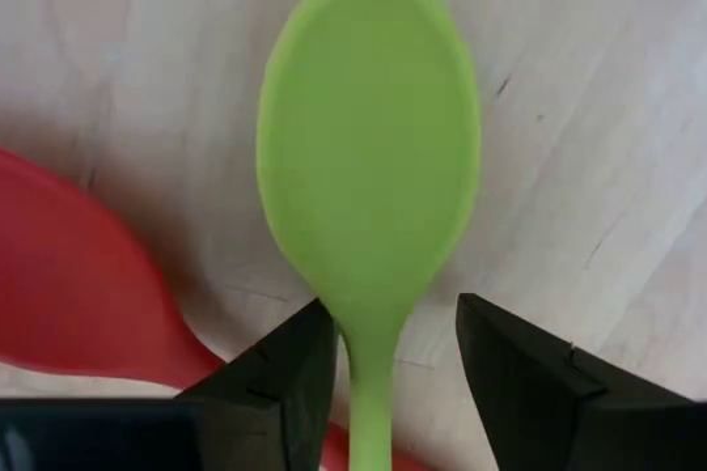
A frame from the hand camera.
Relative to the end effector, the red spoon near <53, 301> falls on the left.
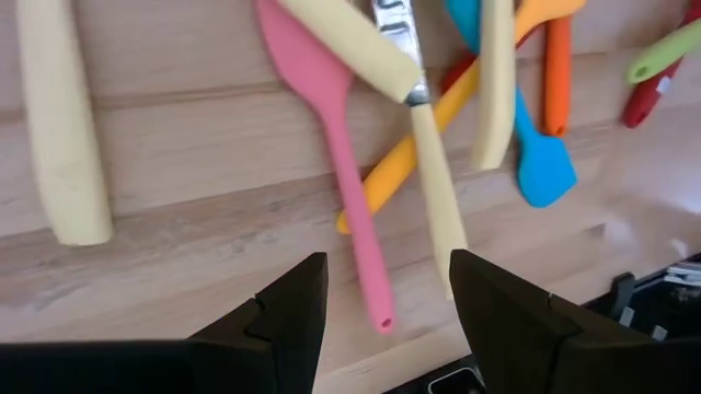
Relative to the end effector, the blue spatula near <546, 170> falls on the right.
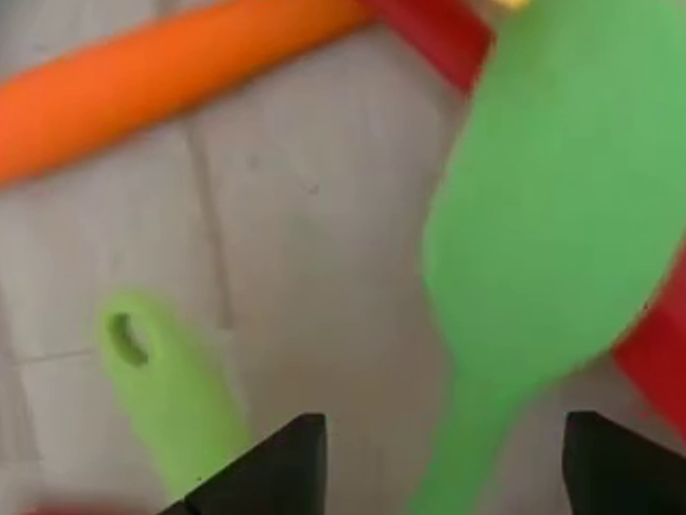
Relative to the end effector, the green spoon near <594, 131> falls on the right.
